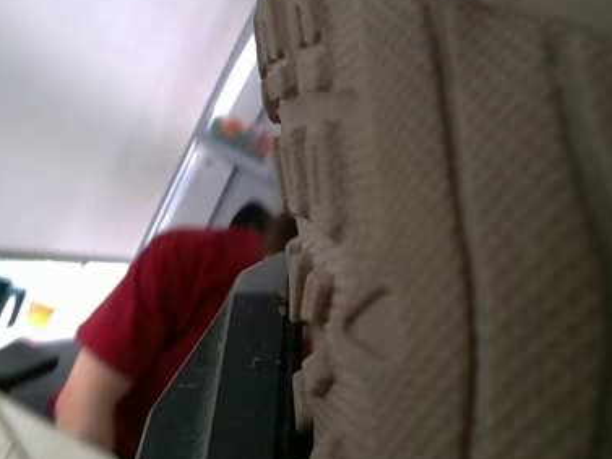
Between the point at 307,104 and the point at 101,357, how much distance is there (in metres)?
0.940

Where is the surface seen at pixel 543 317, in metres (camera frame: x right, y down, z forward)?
(0.018, 0.007, 0.049)

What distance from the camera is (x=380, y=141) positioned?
58 millimetres

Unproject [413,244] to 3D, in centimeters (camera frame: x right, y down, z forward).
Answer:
(0.9, 0.1, 5.4)

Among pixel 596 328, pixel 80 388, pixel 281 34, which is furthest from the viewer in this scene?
pixel 80 388

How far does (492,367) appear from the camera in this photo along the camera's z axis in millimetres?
49

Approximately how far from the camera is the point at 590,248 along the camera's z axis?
4.8 centimetres

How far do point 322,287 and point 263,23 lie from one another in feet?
0.115

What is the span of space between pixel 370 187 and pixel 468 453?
24mm

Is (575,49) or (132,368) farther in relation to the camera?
(132,368)

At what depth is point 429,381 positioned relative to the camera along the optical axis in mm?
52

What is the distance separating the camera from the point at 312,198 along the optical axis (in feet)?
0.211

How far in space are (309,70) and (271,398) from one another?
0.033 metres

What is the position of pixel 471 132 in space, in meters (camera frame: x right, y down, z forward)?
(0.014, -0.008, 0.052)

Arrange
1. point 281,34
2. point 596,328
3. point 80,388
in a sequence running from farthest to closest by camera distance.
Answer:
point 80,388, point 281,34, point 596,328

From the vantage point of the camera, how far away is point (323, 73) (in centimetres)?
6.4

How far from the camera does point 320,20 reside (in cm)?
6.5

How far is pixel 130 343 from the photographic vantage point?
94.9 cm

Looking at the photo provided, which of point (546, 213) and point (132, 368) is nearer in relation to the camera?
point (546, 213)

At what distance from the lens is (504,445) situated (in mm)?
48

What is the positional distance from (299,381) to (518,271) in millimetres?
24
